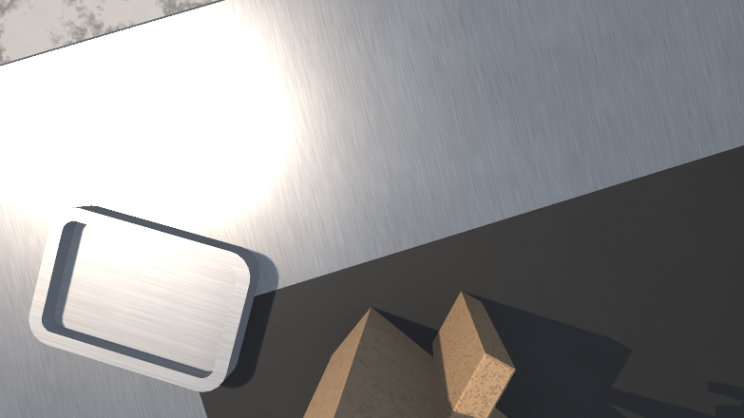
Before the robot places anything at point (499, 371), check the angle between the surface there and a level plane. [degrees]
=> 0
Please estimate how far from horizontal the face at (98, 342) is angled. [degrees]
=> 85
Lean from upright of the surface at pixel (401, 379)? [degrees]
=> 0
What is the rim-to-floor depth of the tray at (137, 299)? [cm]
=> 1.0
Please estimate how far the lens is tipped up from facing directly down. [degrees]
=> 6
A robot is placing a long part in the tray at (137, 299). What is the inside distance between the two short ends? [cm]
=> 10.1
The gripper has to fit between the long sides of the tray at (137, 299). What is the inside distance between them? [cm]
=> 6.4
